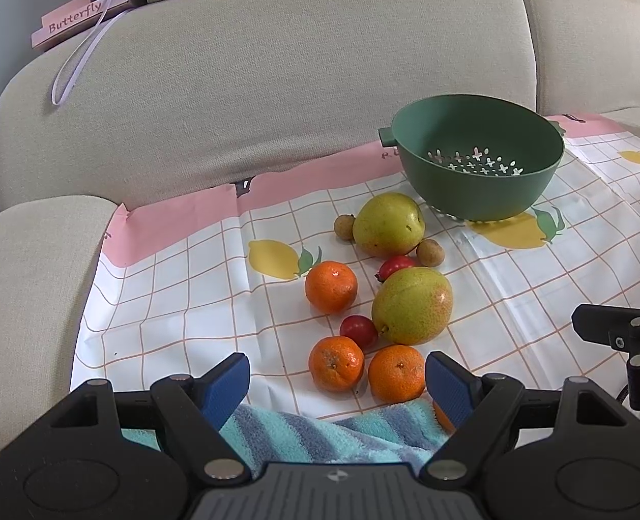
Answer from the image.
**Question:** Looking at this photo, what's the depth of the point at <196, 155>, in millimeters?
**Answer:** I'd say 517 millimeters.

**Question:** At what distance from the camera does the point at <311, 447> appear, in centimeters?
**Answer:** The camera is 23 centimeters from the point at <311, 447>.

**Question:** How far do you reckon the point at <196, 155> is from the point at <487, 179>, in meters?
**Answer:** Best guess: 0.40 meters.

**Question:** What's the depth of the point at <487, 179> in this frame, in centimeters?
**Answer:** 31 centimeters, roughly.

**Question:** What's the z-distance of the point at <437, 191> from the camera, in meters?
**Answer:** Approximately 0.36 meters.

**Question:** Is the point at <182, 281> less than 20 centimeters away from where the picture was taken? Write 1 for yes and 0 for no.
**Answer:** 0

